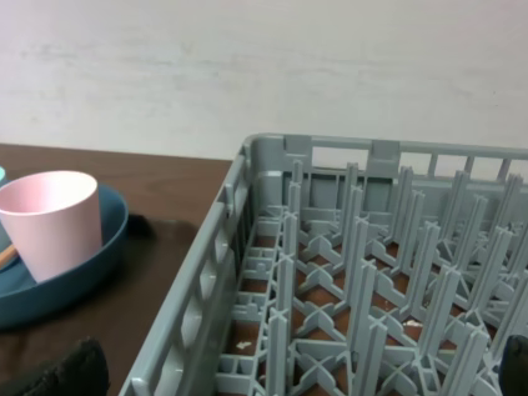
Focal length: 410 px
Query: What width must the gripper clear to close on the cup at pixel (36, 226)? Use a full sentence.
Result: The true width of the cup at pixel (36, 226) is 0.073 m.
